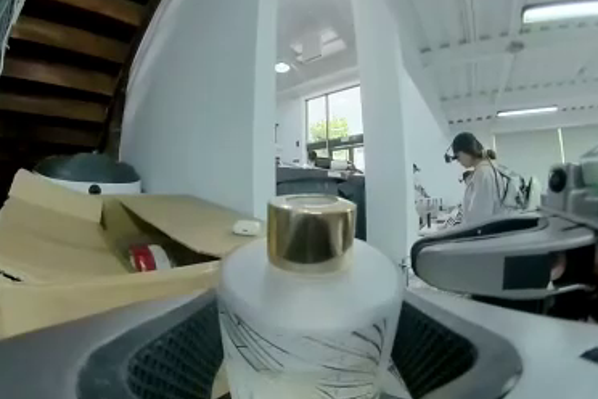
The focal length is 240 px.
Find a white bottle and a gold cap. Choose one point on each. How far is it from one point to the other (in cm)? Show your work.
White bottle: pixel (307, 300), depth ≈ 8.2 cm
Gold cap: pixel (307, 229), depth ≈ 8.6 cm
Gap across the image ≈ 2.6 cm
Depth gap = 8.6 - 8.2 = 0.4 cm
Total distance = √(gap across the image² + depth gap²) = √(2.6² + 0.4²) = 2.6 cm
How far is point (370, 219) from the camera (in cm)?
133.4
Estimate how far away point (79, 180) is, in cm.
81.8
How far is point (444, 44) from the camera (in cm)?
240.8
